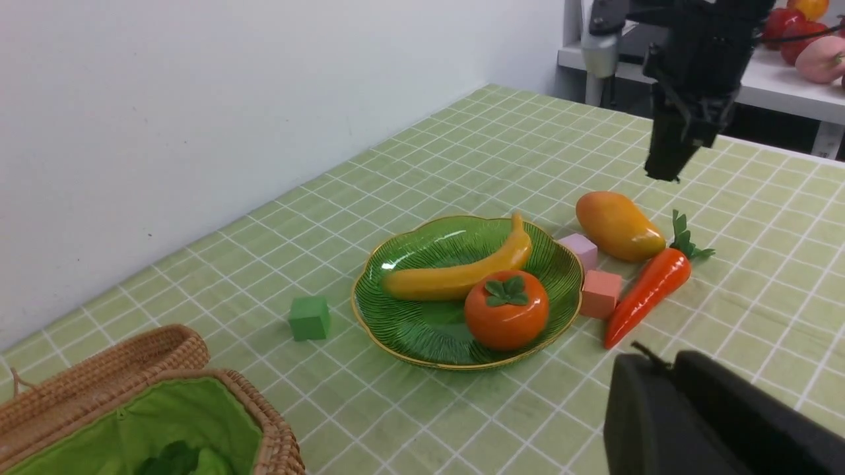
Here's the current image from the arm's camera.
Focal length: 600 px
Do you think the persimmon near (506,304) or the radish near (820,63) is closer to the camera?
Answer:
The persimmon.
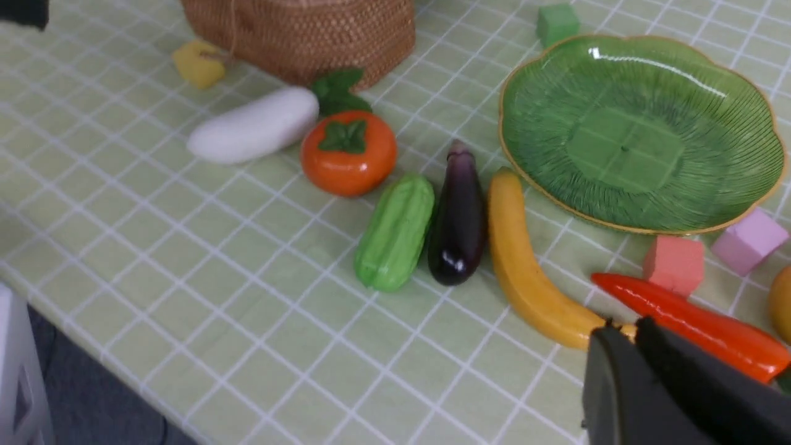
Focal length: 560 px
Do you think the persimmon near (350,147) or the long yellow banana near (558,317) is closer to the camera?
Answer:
The long yellow banana.
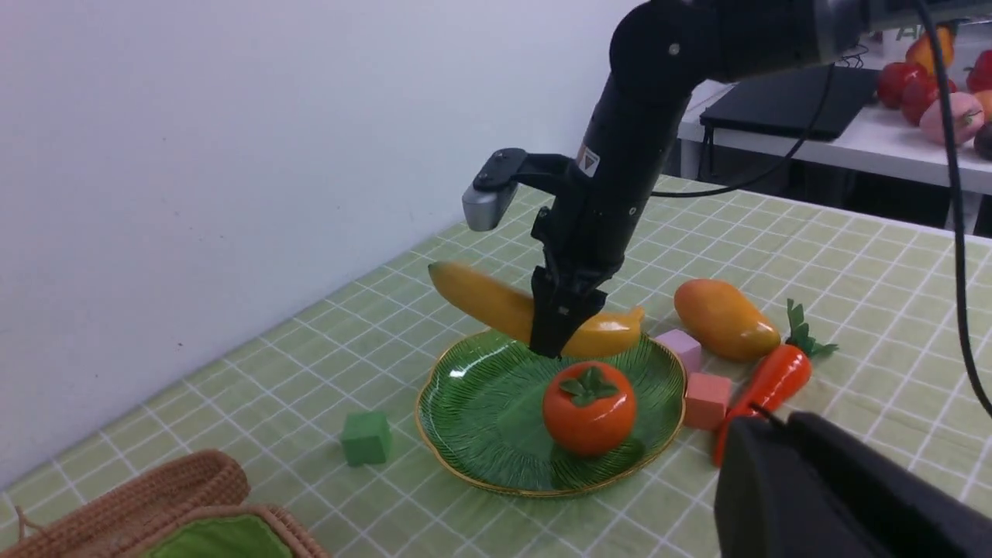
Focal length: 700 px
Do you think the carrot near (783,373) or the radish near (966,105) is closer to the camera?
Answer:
The carrot.
